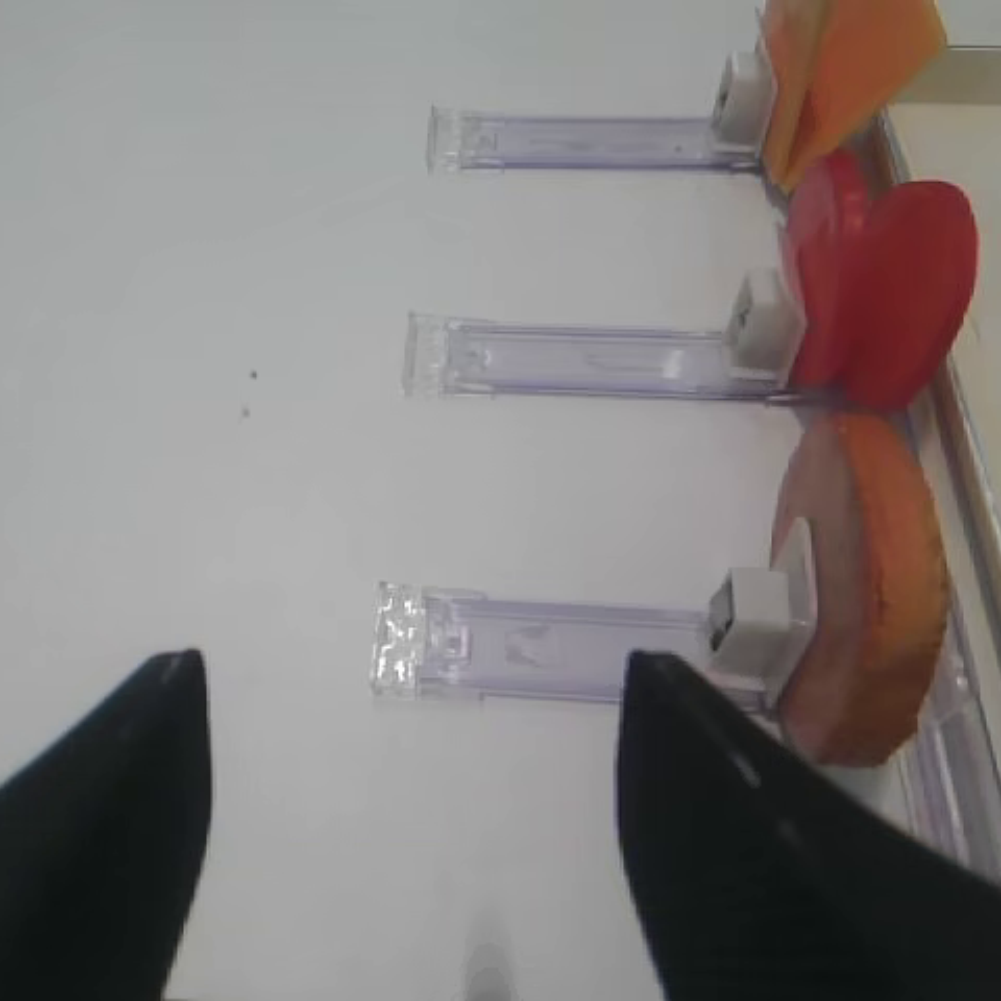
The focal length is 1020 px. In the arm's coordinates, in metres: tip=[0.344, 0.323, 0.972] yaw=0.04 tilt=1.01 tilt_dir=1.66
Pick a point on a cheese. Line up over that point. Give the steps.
Cheese: at (845, 63)
Where the gripper would land: (466, 987)
Offset right in the picture ~ 0.172 m
Offset up in the picture ~ 0.333 m
Picture right, in the arm's axes = (cos(yaw), sin(yaw)) = (cos(0.04), sin(0.04)) = (0.999, 0.040)
Picture up, in the arm's axes = (-sin(yaw), cos(yaw)) = (-0.040, 0.999)
Move = offset right * picture right + offset up * picture up = 0.172 * (0.999, 0.040) + 0.333 * (-0.040, 0.999) = (0.159, 0.340) m
Goal = tip + move = (0.344, 0.323) + (0.159, 0.340) = (0.503, 0.663) m
Length of the move = sqrt(0.159**2 + 0.340**2) = 0.375 m
Lined up already (within 0.02 m)? 0.375 >= 0.02, so no
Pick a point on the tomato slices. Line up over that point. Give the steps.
Tomato slices: at (881, 293)
Where the gripper would land: (466, 987)
Offset right in the picture ~ 0.144 m
Offset up in the picture ~ 0.188 m
Picture right, in the arm's axes = (cos(yaw), sin(yaw)) = (cos(0.04), sin(0.04)) = (0.999, 0.040)
Picture up, in the arm's axes = (-sin(yaw), cos(yaw)) = (-0.040, 0.999)
Move = offset right * picture right + offset up * picture up = 0.144 * (0.999, 0.040) + 0.188 * (-0.040, 0.999) = (0.136, 0.194) m
Goal = tip + move = (0.344, 0.323) + (0.136, 0.194) = (0.480, 0.517) m
Length of the move = sqrt(0.136**2 + 0.194**2) = 0.237 m
Lined up already (within 0.02 m)? 0.237 >= 0.02, so no
